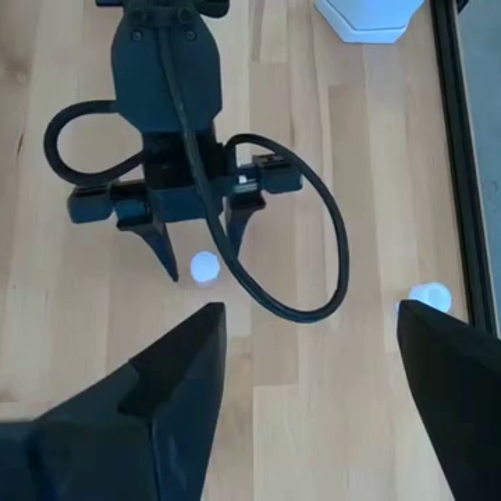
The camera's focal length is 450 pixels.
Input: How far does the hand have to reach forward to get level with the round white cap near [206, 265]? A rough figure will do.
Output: 28cm
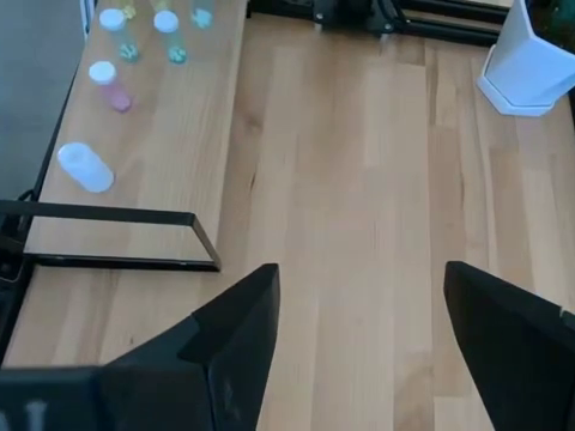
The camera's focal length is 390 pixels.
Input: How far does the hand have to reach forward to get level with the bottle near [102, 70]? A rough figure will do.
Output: 35cm
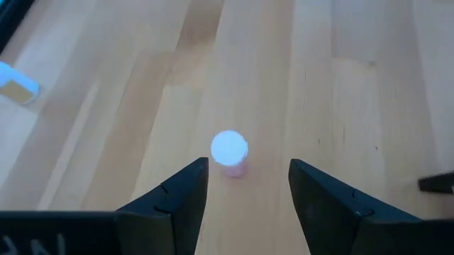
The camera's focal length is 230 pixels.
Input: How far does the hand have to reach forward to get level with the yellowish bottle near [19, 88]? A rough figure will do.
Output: 16cm
